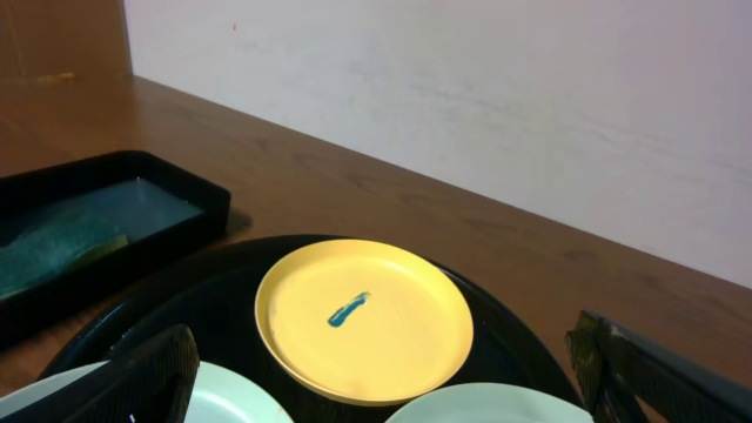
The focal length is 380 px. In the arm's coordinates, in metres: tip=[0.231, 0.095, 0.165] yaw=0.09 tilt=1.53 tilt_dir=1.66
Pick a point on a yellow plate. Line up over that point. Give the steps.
Yellow plate: at (366, 317)
Where the gripper would land: below the picture
Error right in the picture: about 0.017 m
Error up in the picture: about 0.189 m
Picture right, in the arm's axes = (cos(yaw), sin(yaw)) = (cos(0.09), sin(0.09)) = (0.996, 0.090)
Picture up, in the arm's axes = (-sin(yaw), cos(yaw)) = (-0.090, 0.996)
Move = error right * picture right + error up * picture up = 0.017 * (0.996, 0.090) + 0.189 * (-0.090, 0.996) = (0.000, 0.190) m
Target = tip + move = (0.231, 0.095) + (0.000, 0.190) = (0.231, 0.285) m
Distance to move = sqrt(0.000^2 + 0.190^2) = 0.190 m
Lined up already (within 0.02 m)? 0.190 >= 0.02, so no
